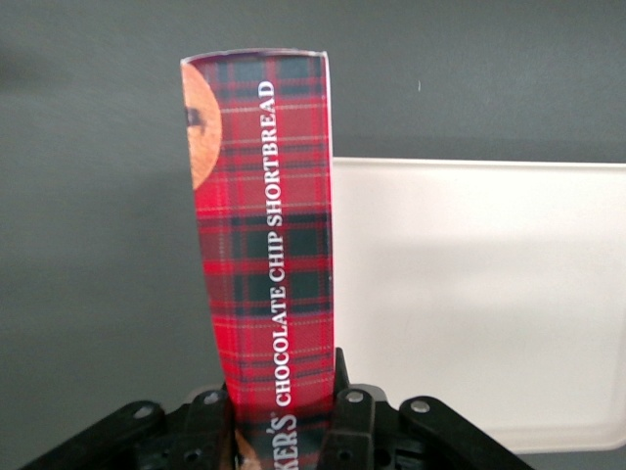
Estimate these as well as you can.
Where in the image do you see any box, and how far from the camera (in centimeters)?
263,236, 10 cm
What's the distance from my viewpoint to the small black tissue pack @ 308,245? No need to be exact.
I can't answer that: there isn't a small black tissue pack in the photo.
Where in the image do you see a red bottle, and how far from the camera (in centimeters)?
This image doesn't seem to have a red bottle in it.
